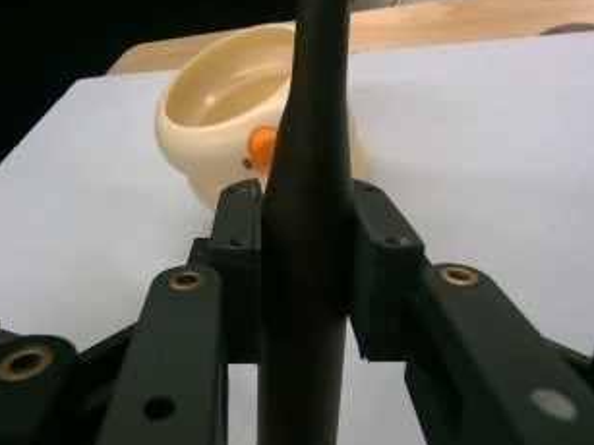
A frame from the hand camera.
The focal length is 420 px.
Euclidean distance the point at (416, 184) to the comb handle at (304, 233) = 0.187 m
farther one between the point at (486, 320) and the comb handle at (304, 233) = the comb handle at (304, 233)
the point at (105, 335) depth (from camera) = 0.267 m
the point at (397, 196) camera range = 0.258 m
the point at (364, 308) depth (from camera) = 0.084 m
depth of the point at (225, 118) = 0.255 m
